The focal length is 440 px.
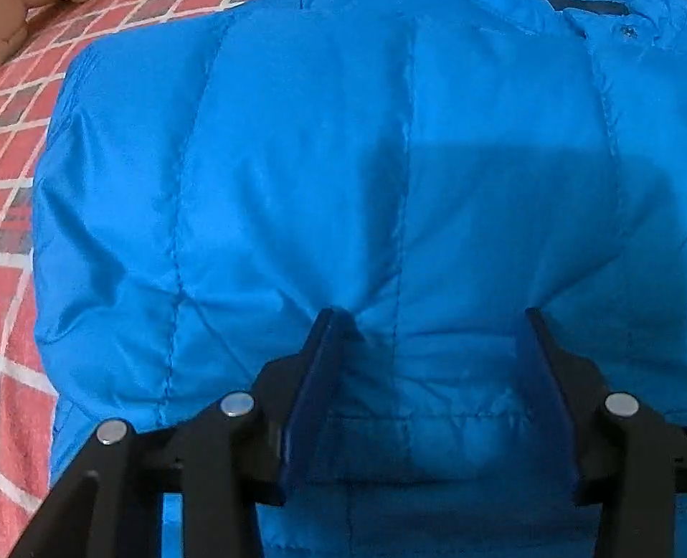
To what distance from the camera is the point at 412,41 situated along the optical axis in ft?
0.426

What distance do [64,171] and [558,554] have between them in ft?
0.608

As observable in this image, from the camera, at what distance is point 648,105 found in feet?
0.364

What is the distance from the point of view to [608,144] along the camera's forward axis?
112 millimetres

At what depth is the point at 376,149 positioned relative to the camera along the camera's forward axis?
12.0 centimetres

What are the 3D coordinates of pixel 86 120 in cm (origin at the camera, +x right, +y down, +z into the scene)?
(-9.5, -5.1, 13.1)

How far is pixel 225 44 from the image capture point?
0.136 m

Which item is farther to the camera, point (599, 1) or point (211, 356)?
point (599, 1)

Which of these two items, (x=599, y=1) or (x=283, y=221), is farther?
(x=599, y=1)

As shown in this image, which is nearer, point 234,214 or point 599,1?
point 234,214

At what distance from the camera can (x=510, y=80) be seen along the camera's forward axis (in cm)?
12.2

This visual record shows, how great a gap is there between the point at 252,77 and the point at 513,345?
0.369ft

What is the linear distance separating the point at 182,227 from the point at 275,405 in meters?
0.064

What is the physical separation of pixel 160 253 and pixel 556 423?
112mm

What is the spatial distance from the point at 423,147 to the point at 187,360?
9.0 cm

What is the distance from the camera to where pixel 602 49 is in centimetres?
12.4

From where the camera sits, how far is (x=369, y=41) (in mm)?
131

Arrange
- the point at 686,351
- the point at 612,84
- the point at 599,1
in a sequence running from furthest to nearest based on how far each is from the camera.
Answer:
the point at 599,1 > the point at 612,84 > the point at 686,351

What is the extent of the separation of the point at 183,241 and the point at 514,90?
11.1 cm

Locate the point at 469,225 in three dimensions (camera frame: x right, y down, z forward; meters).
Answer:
(0.034, -0.014, 0.114)

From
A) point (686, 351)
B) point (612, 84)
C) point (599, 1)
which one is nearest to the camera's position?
point (686, 351)

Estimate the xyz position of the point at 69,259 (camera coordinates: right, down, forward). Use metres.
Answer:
(-0.089, -0.003, 0.122)

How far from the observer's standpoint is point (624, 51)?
0.121m
